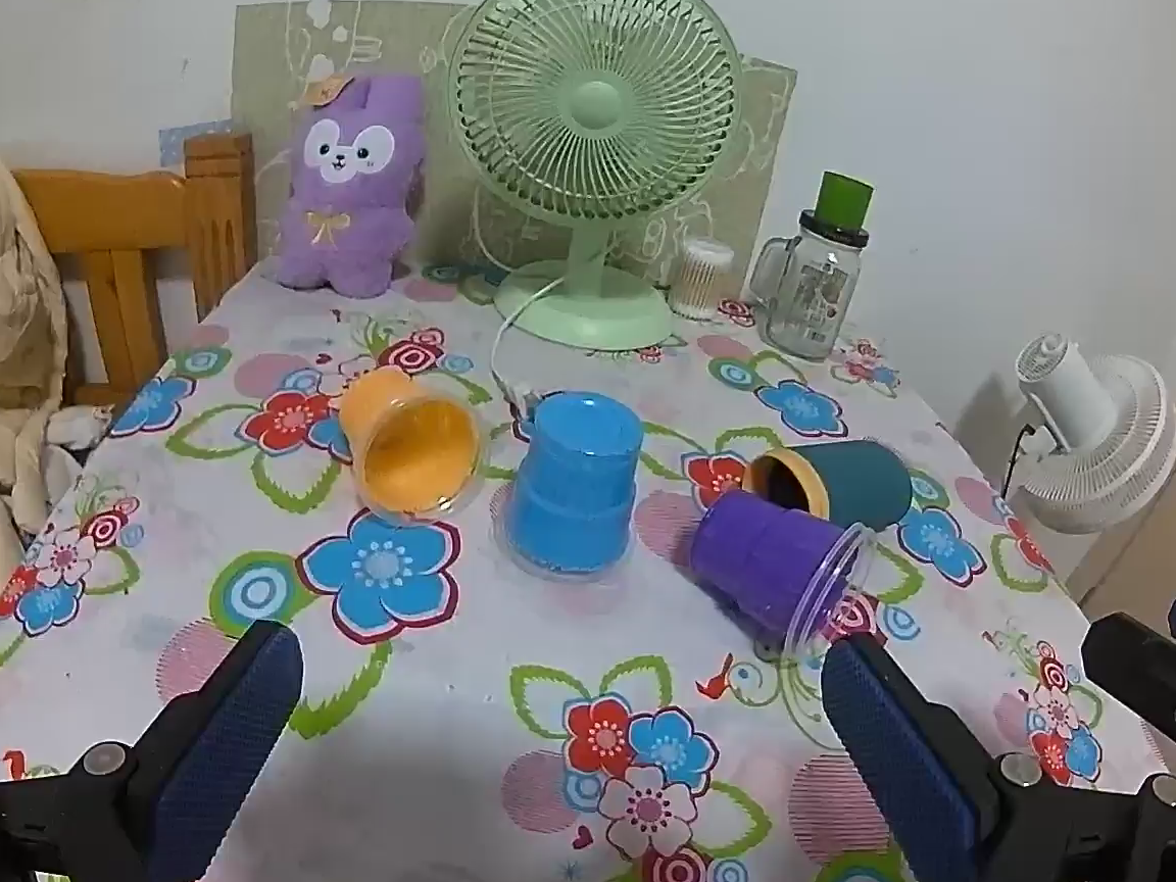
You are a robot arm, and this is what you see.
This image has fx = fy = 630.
Question: Is the purple plush toy at <359, 145> nearer to the camera than the green fan at <592, 77>, or the other way round?
A. the purple plush toy B. the green fan
Answer: B.

Question: Work out whether the green lid at <842, 196> or the blue cup at <570, 505> is the more distant one.
A. the green lid B. the blue cup
Answer: A.

Question: Set the gripper width for the blue cup at <570, 505>: how wide is it?
A. 2.3 inches B. 3.4 inches
Answer: A.

